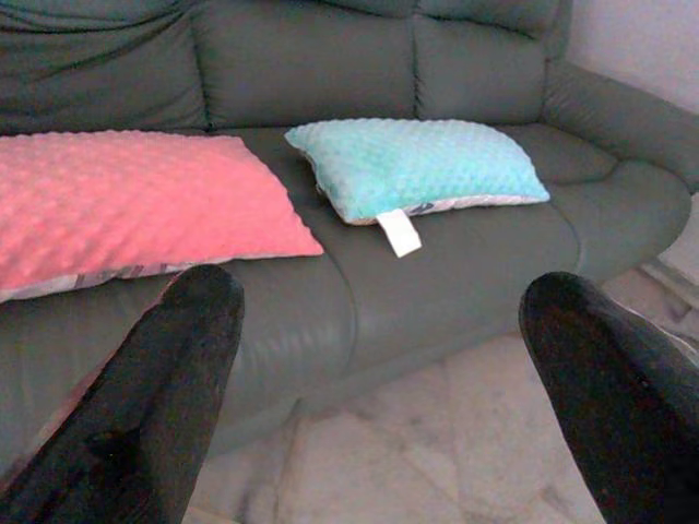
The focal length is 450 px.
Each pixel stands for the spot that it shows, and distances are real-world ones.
Straight-line distance, the spot at column 228, row 48 to the spot at column 152, row 168: 18 inches.
In camera coordinates, the spot at column 152, row 168 has a depth of 18 inches.
The camera depth at the spot at column 398, row 165 is 26 inches.
From the look of it, the spot at column 573, row 201 is 36 inches from the camera.
The distance from the camera to the spot at column 580, row 221 exceeds that to the spot at column 220, row 342 by 31 inches.
Of the spot at column 228, row 48 and the spot at column 194, row 360, the camera is farther from the spot at column 228, row 48.
